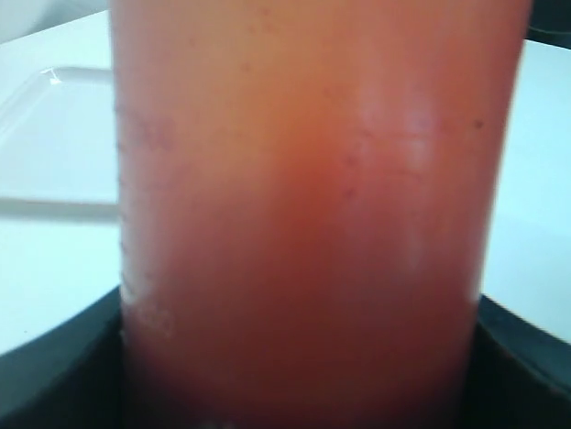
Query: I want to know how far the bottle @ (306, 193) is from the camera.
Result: Somewhere near 0.066 m.
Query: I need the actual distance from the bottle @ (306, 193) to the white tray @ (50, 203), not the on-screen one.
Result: I'd say 0.275 m.
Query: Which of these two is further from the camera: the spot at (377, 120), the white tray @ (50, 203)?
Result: That's the white tray @ (50, 203).
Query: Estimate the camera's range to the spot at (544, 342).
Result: It's about 0.083 m away.
